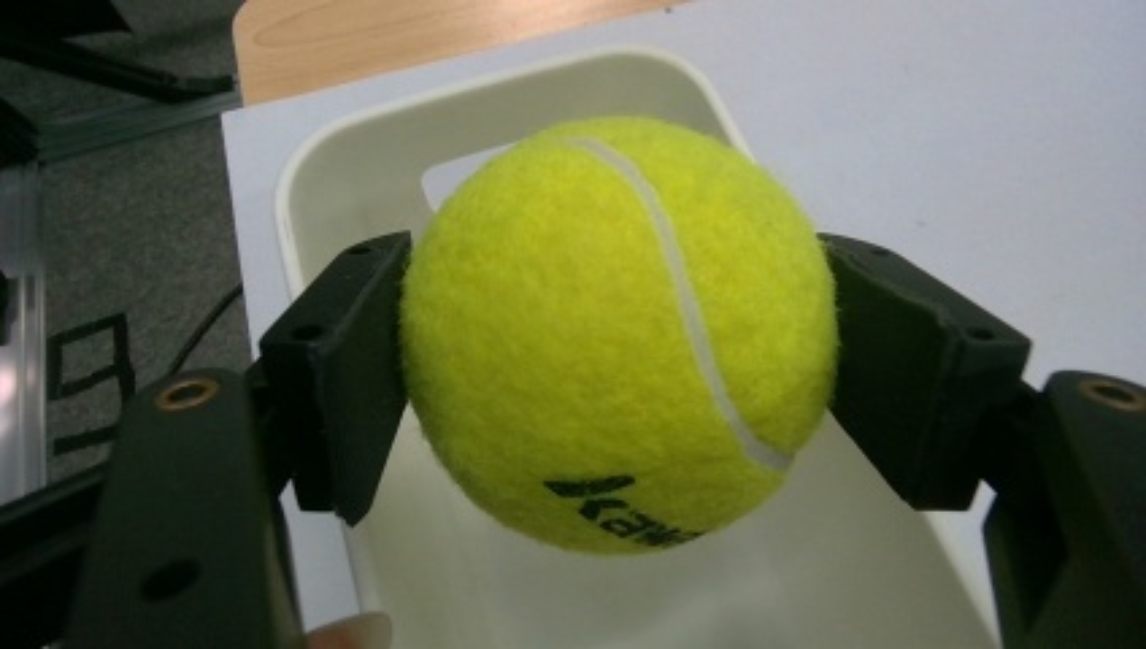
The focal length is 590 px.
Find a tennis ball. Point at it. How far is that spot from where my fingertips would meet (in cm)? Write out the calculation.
Where the fingertips would meet: at (598, 299), depth ≈ 10.8 cm
Tennis ball: at (617, 293), depth ≈ 5.9 cm
Forward = object depth - fingertip depth = 5.9 - 10.8 = -4.9 cm
Right of the fingertips ≈ 0.0 cm
Down from the fingertips ≈ 0.2 cm
Straight-line distance = sqrt(forward^2 + right^2 + down^2) = sqrt((-4.9)^2 + 0.0^2 + 0.2^2) = 4.9 cm
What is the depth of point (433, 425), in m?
0.07
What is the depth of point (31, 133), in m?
1.04
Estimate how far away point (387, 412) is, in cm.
8.6
